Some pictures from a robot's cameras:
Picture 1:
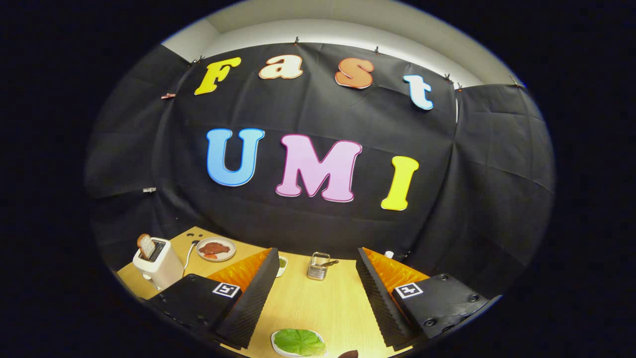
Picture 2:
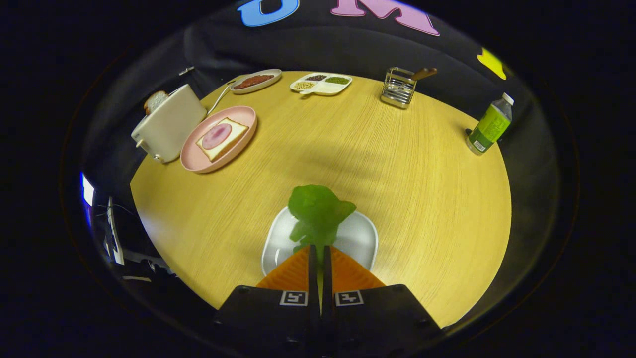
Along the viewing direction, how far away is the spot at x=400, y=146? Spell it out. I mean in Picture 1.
seventy centimetres
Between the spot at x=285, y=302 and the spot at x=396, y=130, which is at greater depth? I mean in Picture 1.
the spot at x=396, y=130
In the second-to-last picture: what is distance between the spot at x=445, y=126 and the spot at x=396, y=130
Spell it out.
thirty-five centimetres
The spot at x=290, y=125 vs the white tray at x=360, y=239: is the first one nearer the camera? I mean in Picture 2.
nope
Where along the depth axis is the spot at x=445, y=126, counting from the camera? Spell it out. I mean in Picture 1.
sixty-seven centimetres
